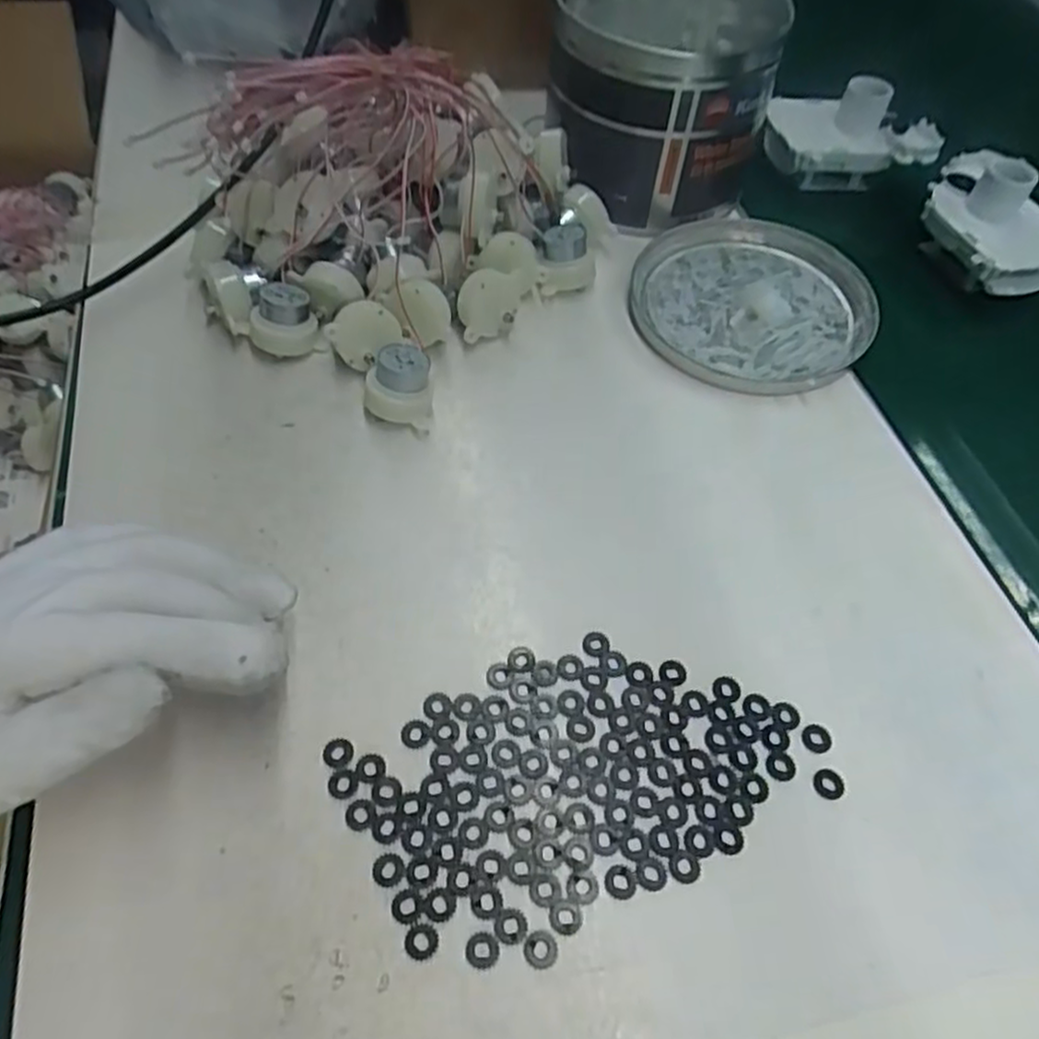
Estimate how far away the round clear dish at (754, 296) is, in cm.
41.4
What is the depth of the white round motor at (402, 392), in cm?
34.3
